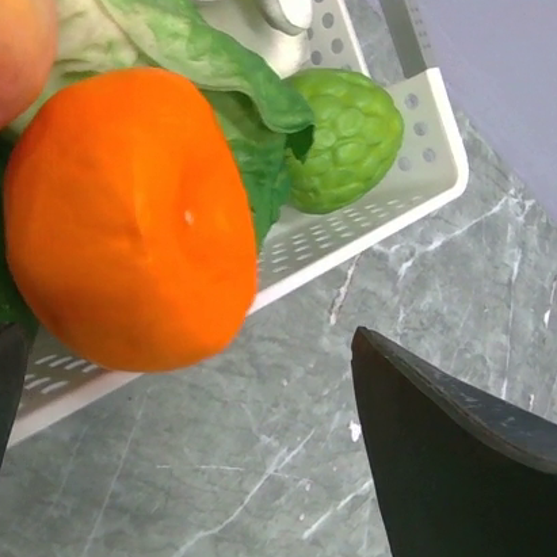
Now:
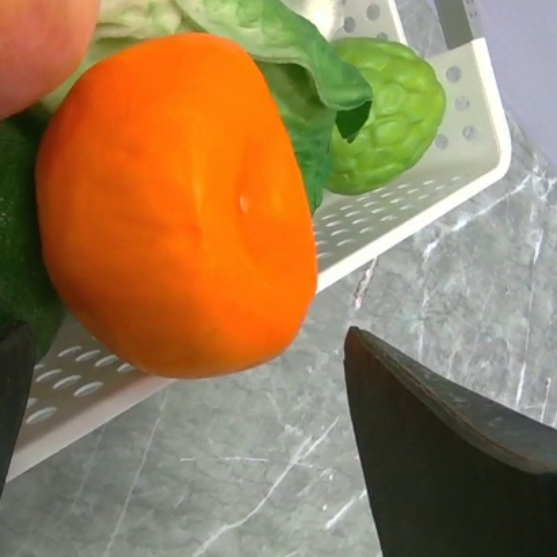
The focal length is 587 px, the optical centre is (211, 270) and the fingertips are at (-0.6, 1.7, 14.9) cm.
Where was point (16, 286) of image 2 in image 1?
out of view
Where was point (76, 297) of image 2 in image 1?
[38, 299]
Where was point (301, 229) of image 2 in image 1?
[243, 240]
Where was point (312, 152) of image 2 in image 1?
[265, 171]
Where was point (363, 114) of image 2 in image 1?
[308, 136]
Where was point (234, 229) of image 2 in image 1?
[175, 238]
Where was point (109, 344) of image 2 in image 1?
[68, 342]
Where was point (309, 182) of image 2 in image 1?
[262, 198]
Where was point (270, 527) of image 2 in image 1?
[246, 535]
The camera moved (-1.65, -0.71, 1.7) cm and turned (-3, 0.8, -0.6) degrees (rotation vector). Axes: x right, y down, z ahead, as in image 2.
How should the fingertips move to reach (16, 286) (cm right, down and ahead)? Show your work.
In image 1: out of view, so can't triangulate
Depth by eye: about 14.7 cm
Right of the camera = (x - centre x) * depth / focal length = (16 - 211) * 14.7 / 587 = -4.9 cm
Down from the camera = (y - centre y) * depth / focal length = (286 - 270) * 14.7 / 587 = 0.4 cm
Offset = (right, down, depth) - fingertips = (-4.9, 0.4, 14.7) - (-0.6, 1.7, 14.9) = (-4.3, -1.3, -0.2) cm
Between the fingers? maybe
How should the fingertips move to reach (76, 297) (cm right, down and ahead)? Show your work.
In image 1: (38, 299)
Lens distortion: small
Corrected for the turn = (38, 299) rotated by (3, -0.8, 0.6) degrees = (29, 266)
Shift in x = 29 - 76 = -47 px
Pixels from centre = 29 - 211 = -182 px
Depth = (focal length * move right - pixels from centre * move ahead) / shift = (587 * (-1.65) - (-182) * 1.7) / (-47) = (-968.55 - (-309.4)) / (-47) = -659.15 / (-47) = 14.0 cm
Right of the camera = (x - centre x) * depth / focal length = (76 - 211) * 14.0 / 587 = -3.2 cm
Down from the camera = (y - centre y) * depth / focal length = (297 - 270) * 14.0 / 587 = 0.6 cm
Offset = (right, down, depth) - fingertips = (-3.2, 0.6, 14.0) - (-0.6, 1.7, 14.9) = (-2.6, -1.1, -0.9) cm
Between the fingers? maybe
